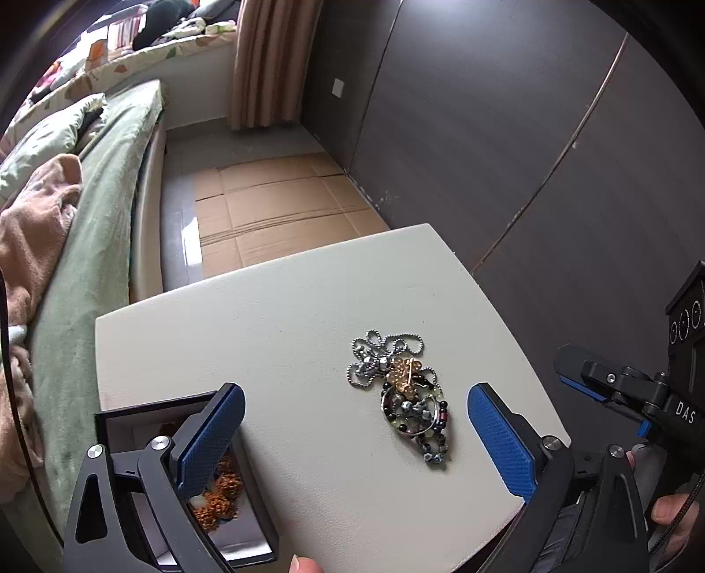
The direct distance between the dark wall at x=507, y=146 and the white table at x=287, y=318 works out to 25.0 inches.
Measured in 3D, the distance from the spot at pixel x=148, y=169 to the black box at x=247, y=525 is 36.7 inches.
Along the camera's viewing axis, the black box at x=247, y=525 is 5.7 inches out.
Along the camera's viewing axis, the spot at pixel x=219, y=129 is 47.2 inches out.
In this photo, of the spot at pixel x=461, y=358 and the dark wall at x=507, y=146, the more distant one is the dark wall at x=507, y=146.
